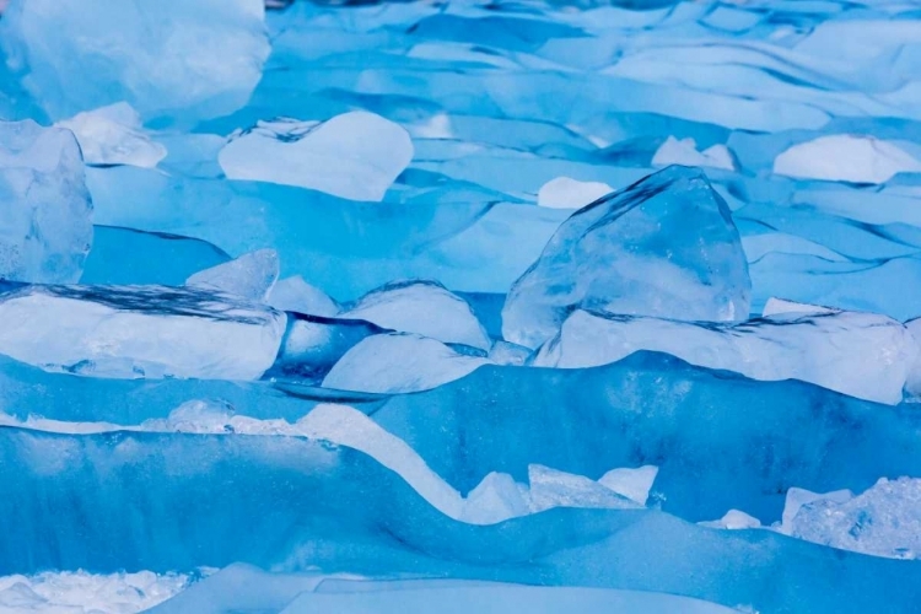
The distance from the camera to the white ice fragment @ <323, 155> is 13.1 ft.
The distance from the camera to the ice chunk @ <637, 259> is 10.3 ft.
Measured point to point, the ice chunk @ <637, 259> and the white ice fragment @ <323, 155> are 3.7 ft apart.
